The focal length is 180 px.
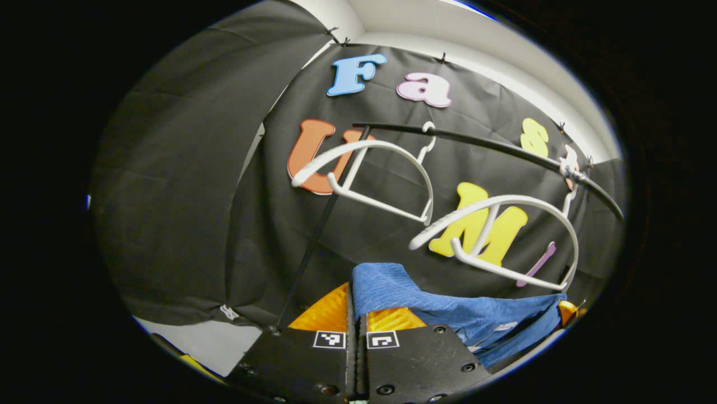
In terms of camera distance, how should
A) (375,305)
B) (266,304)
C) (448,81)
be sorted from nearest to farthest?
(375,305), (448,81), (266,304)

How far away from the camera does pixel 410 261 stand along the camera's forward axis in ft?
1.768

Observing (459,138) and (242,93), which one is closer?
(459,138)

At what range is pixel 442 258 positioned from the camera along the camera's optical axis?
20.46 inches

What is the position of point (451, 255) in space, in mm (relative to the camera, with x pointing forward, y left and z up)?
(508, -308, -182)

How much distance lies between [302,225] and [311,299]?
0.344 meters

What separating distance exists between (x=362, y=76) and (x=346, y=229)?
2.207ft

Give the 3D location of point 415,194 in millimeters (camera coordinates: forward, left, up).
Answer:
(540, -182, 40)

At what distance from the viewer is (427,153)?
530 mm

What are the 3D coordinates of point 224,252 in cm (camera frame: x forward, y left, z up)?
(61.3, 59.5, -23.2)

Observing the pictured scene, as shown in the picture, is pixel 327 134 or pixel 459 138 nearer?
pixel 459 138

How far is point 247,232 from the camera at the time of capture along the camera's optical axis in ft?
2.113

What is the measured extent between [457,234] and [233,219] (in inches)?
33.66

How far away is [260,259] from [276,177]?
39.7 centimetres

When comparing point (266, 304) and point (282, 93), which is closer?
point (282, 93)

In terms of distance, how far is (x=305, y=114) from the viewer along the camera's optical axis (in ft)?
1.882

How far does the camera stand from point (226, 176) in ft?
1.709

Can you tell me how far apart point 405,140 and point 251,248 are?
0.764m

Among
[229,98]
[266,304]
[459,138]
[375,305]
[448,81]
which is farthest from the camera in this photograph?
[266,304]

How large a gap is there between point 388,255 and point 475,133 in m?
0.573

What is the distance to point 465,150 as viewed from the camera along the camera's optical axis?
504mm

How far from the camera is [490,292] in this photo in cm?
46.6

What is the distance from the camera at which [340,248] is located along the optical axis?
0.579 meters
